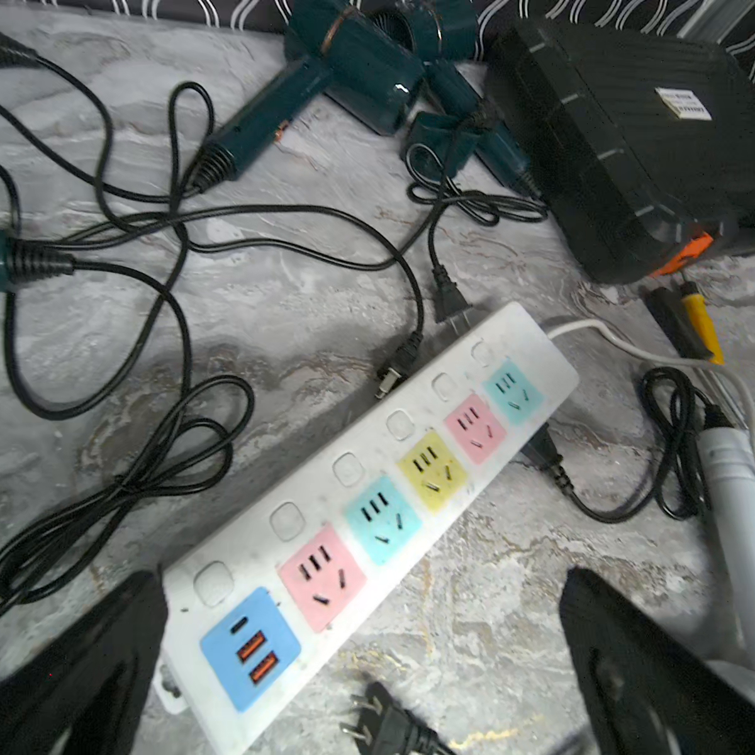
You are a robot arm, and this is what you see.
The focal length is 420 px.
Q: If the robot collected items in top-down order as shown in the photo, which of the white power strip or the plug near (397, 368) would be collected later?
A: The white power strip.
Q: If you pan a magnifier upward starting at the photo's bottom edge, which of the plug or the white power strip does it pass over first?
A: The white power strip.
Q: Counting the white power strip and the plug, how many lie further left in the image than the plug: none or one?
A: One.
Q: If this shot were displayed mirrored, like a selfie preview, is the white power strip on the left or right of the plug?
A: Right.
